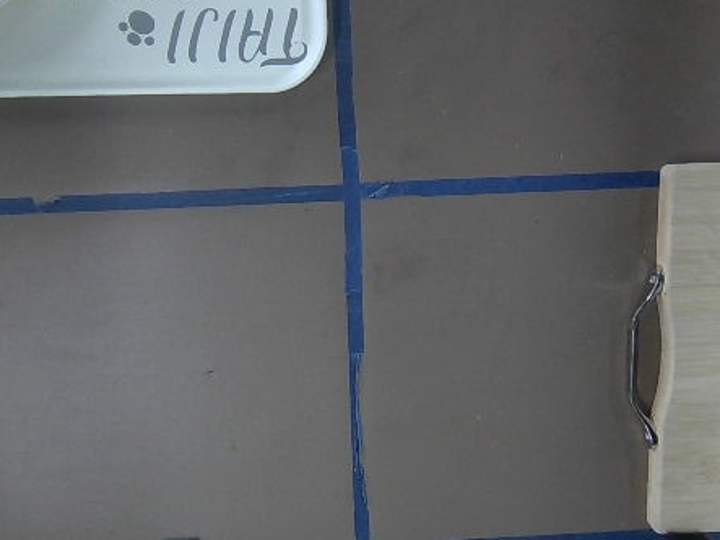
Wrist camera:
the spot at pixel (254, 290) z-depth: 0.466 m
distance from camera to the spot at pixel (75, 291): 0.463 m
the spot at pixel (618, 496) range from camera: 0.495 m
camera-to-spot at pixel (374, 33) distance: 0.441 m
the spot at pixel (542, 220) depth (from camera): 0.462 m
